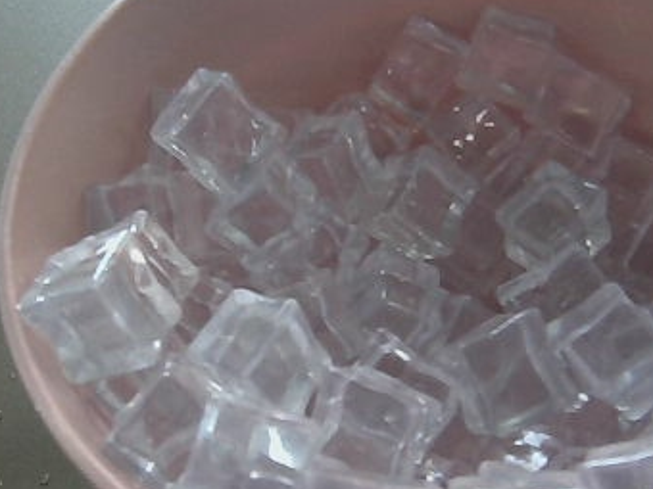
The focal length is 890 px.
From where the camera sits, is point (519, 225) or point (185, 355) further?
point (519, 225)

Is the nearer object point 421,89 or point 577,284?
point 577,284

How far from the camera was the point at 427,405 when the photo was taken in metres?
0.192

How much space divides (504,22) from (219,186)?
94 mm

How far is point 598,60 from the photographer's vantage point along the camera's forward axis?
26.0 centimetres

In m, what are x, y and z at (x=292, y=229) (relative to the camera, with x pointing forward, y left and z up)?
(0.231, 0.009, 0.004)

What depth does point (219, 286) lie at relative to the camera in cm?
22.6

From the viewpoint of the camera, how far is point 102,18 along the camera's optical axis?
22.8 centimetres

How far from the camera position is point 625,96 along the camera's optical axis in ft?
0.812

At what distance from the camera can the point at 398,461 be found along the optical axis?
0.596ft

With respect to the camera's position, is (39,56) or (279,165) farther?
(39,56)

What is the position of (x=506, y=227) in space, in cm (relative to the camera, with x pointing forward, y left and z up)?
(23.9, -4.7, 0.4)

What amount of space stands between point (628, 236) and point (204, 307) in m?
0.110

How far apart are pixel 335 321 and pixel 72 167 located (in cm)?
7.5

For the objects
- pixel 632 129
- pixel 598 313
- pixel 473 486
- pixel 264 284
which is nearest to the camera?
pixel 473 486

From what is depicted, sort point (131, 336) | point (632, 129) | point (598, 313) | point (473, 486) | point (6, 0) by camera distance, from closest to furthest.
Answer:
point (473, 486) < point (131, 336) < point (598, 313) < point (632, 129) < point (6, 0)

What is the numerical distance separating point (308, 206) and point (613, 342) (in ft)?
0.272

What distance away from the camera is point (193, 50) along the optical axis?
9.65 inches

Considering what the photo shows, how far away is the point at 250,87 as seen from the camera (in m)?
0.255

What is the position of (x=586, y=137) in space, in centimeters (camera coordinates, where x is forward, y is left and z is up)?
(24.6, -6.9, 2.8)

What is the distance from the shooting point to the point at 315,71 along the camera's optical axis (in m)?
0.261

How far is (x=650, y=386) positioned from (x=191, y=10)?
14.9 centimetres
